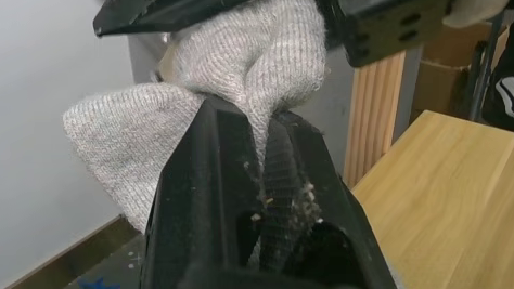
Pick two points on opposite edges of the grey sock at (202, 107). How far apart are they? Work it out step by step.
Real span ≈ 6.8 cm
Edge pixels: (91, 172), (325, 36)
Span in pixels = √((325 − 91)² + (172 − 36)²) = 271 px
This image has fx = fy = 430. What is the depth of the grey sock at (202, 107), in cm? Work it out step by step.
Depth = focal length × real span / span in pixels = 430 × 6.8 / 271 = 10.8 cm
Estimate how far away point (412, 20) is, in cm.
12.2
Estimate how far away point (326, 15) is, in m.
0.129
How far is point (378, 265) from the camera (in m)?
0.061
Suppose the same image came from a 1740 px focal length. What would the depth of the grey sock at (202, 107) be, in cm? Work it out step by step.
Depth = focal length × real span / span in pixels = 1740 × 6.8 / 271 = 43.7 cm
